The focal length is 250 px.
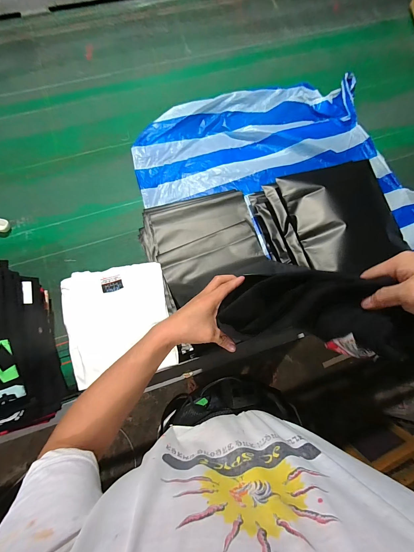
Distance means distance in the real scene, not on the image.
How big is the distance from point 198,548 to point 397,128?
106.0cm

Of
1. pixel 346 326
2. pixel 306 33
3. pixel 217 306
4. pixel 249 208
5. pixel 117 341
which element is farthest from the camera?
pixel 306 33

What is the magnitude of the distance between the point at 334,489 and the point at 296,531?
7.5 centimetres

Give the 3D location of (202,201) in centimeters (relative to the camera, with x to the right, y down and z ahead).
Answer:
(-1.1, -19.0, 69.9)

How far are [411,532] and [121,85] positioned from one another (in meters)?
1.102

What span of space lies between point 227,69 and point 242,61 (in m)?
0.059

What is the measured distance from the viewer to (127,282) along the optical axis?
606mm

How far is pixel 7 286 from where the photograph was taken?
18.69 inches

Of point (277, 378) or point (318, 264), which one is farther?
point (277, 378)

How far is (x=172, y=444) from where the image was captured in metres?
0.361

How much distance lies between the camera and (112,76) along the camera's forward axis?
0.841m

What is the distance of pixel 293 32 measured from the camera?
91.3cm

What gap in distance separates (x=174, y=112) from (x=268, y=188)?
373mm

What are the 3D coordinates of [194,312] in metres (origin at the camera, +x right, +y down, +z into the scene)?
(-0.019, 0.065, 0.395)

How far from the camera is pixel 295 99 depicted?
78.6cm

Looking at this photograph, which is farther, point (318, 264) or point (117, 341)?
point (117, 341)

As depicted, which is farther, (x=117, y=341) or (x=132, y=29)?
(x=132, y=29)

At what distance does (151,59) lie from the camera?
87.1cm

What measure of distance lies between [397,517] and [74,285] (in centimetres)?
67.1

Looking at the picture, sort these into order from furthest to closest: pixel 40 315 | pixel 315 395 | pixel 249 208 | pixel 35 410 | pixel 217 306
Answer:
pixel 315 395
pixel 249 208
pixel 40 315
pixel 35 410
pixel 217 306

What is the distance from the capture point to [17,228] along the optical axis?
0.682 m

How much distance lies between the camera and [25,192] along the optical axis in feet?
2.357

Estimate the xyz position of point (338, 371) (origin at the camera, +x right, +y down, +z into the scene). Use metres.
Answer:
(0.753, 0.556, 1.323)
